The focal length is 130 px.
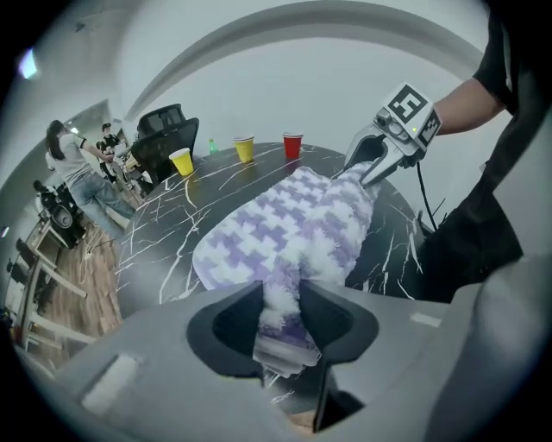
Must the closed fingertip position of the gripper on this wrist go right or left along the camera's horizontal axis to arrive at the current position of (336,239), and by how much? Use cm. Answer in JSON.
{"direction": "right", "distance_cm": 5.0}

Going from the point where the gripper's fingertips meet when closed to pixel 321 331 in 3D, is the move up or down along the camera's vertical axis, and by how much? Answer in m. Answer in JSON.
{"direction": "down", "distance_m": 0.030}

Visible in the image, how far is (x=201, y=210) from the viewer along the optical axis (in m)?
0.259

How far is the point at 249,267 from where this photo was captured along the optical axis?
0.165m

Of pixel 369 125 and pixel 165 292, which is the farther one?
pixel 369 125

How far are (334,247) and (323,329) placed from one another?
71 millimetres

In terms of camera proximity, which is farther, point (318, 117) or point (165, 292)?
point (318, 117)

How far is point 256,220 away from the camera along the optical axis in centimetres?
22.0

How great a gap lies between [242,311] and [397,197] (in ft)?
1.409

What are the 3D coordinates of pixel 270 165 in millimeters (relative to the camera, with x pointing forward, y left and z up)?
(400, 23, 168)

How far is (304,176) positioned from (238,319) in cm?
32.0

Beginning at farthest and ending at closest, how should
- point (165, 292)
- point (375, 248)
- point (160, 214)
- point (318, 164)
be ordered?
point (318, 164) > point (160, 214) > point (375, 248) > point (165, 292)

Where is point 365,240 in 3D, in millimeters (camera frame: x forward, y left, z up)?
(196, -149, -39)

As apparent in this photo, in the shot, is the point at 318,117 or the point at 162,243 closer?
the point at 162,243

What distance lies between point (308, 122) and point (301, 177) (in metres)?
0.694

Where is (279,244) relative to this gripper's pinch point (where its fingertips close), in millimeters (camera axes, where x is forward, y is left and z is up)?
(79, 5, 13)

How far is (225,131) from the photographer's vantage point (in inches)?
42.61

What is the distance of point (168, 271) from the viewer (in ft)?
0.529

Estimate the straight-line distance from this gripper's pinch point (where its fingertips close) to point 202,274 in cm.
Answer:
12.2

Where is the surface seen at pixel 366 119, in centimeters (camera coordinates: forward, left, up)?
(56.1, -51.5, 57.1)

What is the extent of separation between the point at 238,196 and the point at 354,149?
0.878 feet

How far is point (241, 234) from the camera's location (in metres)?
0.200

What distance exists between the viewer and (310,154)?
467 millimetres

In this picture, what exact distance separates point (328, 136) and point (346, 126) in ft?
0.444

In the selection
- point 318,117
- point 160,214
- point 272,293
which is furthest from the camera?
point 318,117

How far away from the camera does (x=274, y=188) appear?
0.934 ft

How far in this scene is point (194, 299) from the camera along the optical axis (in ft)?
0.210
